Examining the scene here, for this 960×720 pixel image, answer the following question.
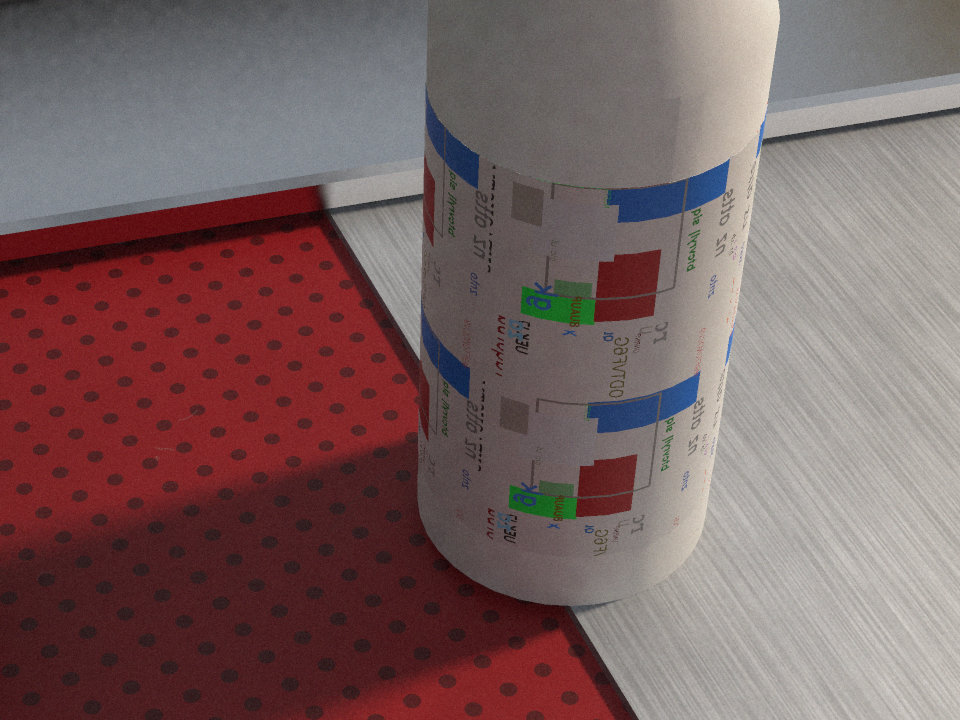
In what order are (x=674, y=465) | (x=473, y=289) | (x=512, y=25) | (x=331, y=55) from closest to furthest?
(x=512, y=25) → (x=473, y=289) → (x=674, y=465) → (x=331, y=55)

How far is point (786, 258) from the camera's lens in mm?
541

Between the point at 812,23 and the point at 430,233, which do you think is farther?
the point at 812,23

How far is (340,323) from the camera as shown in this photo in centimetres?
52.1

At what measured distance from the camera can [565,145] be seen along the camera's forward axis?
1.229ft

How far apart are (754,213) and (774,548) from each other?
11.7cm

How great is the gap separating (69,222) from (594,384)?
0.171 metres

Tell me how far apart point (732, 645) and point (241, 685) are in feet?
0.330

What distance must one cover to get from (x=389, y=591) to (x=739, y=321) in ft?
0.390

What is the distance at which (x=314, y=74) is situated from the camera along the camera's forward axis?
572 mm

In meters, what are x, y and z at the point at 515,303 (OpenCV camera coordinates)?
(0.007, -0.010, 0.402)

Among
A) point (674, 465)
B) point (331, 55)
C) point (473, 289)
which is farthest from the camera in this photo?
point (331, 55)

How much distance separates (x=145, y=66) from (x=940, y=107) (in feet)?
0.699

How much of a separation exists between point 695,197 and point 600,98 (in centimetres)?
3.1

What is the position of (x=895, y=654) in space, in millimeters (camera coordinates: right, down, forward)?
(85, 60, 447)

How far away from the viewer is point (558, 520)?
43.6cm

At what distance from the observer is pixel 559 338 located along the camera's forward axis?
40.4 cm

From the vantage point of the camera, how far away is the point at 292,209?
0.543 meters

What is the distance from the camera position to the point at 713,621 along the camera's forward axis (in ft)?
1.481

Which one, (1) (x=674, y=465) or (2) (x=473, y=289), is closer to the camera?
(2) (x=473, y=289)

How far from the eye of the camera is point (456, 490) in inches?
17.51

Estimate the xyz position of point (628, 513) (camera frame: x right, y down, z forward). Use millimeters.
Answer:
(30, 31, 437)
